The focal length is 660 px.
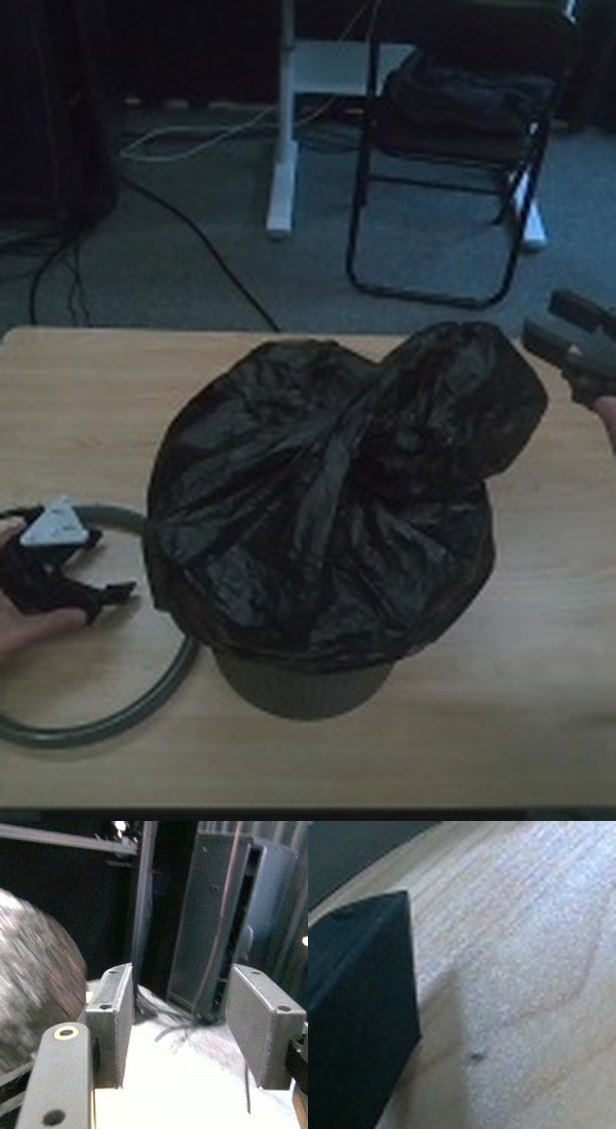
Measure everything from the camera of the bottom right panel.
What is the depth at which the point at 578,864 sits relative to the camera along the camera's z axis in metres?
0.114

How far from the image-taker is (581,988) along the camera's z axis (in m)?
0.105

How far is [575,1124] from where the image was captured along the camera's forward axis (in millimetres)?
98

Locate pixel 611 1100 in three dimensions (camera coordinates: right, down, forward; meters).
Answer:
(0.022, 0.019, 0.098)

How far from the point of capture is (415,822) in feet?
0.388

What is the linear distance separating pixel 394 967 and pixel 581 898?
39 mm

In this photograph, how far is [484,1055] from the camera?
104 mm

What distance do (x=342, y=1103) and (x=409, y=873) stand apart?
0.175 feet

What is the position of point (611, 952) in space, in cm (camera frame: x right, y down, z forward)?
(2.5, -0.4, 10.7)

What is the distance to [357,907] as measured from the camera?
91mm

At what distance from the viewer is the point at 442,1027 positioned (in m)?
0.107

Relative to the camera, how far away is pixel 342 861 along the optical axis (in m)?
0.115

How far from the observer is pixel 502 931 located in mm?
111

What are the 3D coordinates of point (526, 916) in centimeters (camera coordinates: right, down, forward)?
(1.1, -1.0, 11.2)

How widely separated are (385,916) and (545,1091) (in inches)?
1.42

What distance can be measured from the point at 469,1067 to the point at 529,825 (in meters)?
0.045
